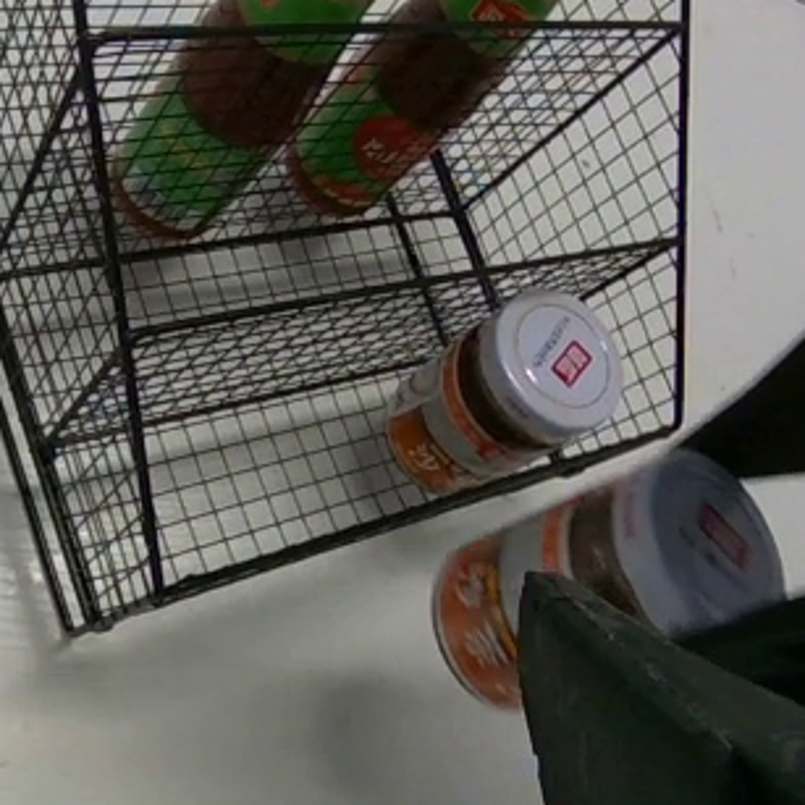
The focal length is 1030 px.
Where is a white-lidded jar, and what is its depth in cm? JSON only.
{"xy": [533, 378], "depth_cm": 39.5}
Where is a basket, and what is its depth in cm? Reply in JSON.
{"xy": [190, 392], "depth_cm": 47.1}
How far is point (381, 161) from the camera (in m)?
0.455
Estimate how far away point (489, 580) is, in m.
0.329
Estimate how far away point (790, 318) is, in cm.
68.8
